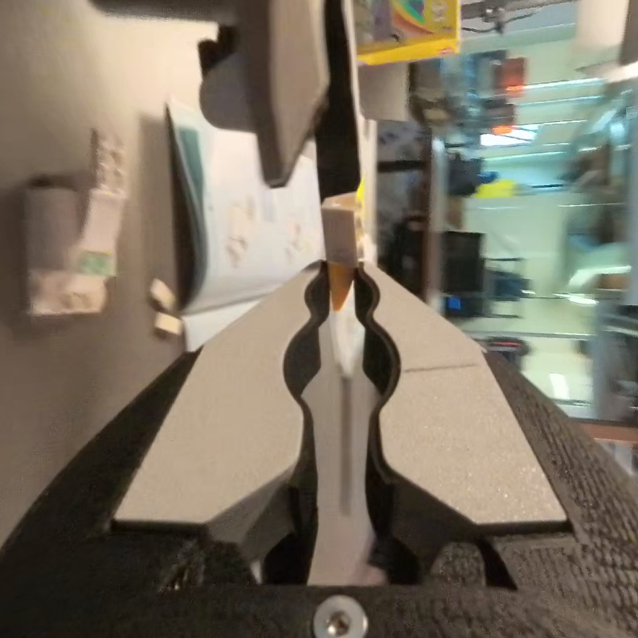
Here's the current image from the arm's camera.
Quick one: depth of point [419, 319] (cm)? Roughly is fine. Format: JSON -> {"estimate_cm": 10}
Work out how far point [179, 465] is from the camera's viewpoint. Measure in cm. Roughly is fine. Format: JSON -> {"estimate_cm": 7}
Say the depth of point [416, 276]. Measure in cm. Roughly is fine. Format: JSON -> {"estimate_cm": 311}
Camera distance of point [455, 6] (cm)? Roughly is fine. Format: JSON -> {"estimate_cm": 44}
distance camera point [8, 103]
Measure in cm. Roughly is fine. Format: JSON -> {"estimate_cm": 17}
